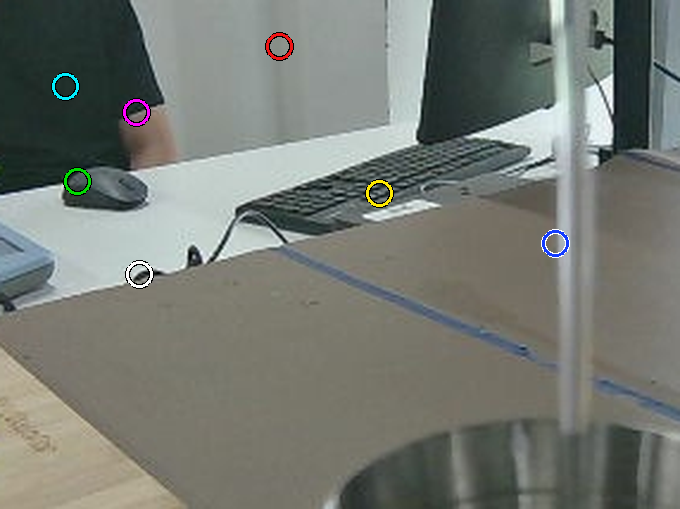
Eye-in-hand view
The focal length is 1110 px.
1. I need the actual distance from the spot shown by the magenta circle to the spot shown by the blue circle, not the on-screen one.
1.09 metres.
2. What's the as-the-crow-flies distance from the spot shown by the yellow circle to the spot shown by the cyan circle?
0.66 metres.
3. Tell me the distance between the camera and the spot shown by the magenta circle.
1.78 metres.
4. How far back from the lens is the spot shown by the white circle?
1.08 metres.
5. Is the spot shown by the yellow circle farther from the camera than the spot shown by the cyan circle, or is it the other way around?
The spot shown by the cyan circle.
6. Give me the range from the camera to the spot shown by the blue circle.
0.82 metres.
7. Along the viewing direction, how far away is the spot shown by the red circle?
2.68 metres.
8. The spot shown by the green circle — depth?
1.37 metres.
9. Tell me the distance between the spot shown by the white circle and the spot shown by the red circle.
1.69 metres.
